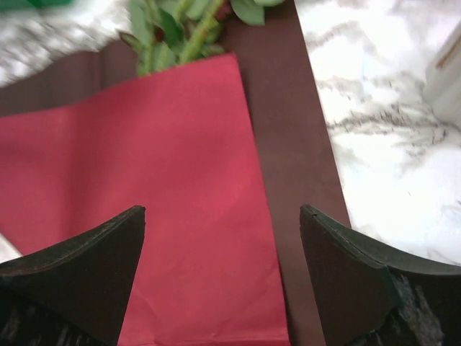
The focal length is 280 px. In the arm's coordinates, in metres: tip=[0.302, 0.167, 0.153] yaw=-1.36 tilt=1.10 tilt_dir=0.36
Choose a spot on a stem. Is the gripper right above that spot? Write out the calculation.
Stem: at (191, 50)
Going straight down, the gripper lands at: (265, 221)
Error right in the image ≈ -0.066 m
Error up in the image ≈ 0.176 m
Image right, in the arm's axes = (cos(yaw), sin(yaw)) = (cos(-1.36), sin(-1.36)) = (0.209, -0.978)
Image up, in the arm's axes = (-sin(yaw), cos(yaw)) = (0.978, 0.209)
Move = error right × image right + error up × image up = -0.066 × (0.209, -0.978) + 0.176 × (0.978, 0.209) = (0.158, 0.101) m
New position = tip + move = (0.302, 0.167) + (0.158, 0.101) = (0.460, 0.268) m
Length of the move = √(0.158² + 0.101²) = 0.188 m
Lined up (within 0.02 m)? 0.188 ≥ 0.02, so no
